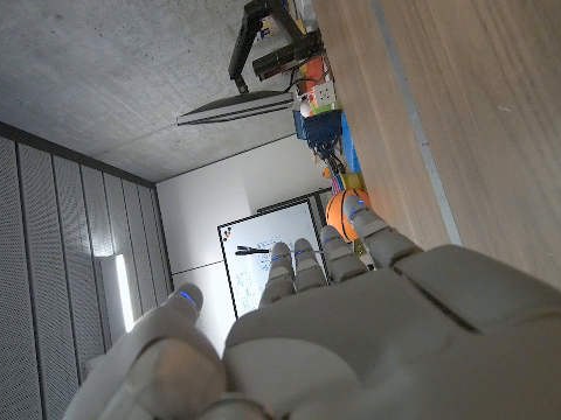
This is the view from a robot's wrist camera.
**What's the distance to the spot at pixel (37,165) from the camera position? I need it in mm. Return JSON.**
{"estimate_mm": 1374}

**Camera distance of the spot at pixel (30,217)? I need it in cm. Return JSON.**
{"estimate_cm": 125.3}

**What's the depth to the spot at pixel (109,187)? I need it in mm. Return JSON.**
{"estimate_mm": 1879}

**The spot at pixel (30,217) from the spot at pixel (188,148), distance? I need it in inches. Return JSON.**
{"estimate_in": 44.2}

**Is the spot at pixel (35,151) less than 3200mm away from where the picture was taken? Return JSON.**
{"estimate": true}

